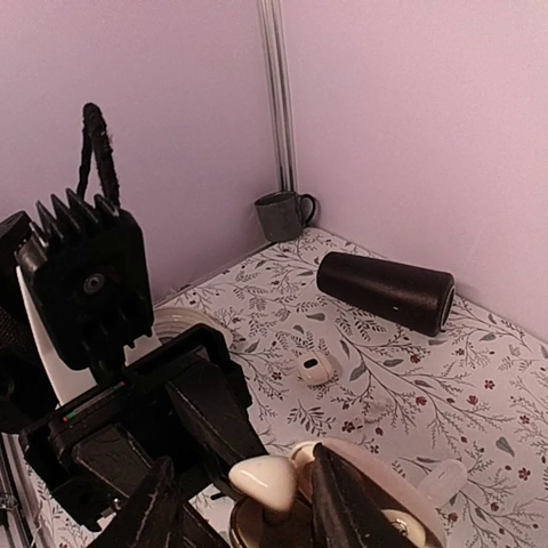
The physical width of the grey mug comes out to 12.7 cm.
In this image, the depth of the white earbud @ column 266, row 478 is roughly 9.1 cm.
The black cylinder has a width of 8.4 cm.
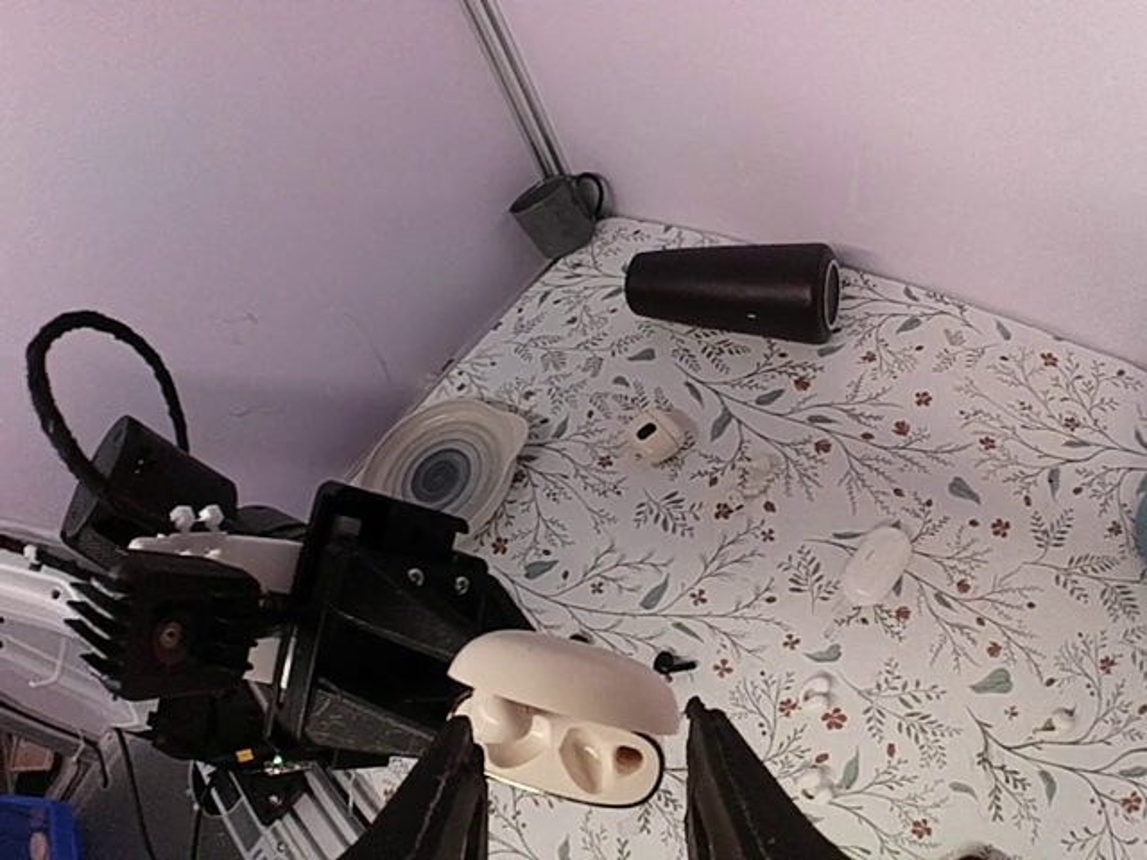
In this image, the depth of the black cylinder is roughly 53.0 cm.
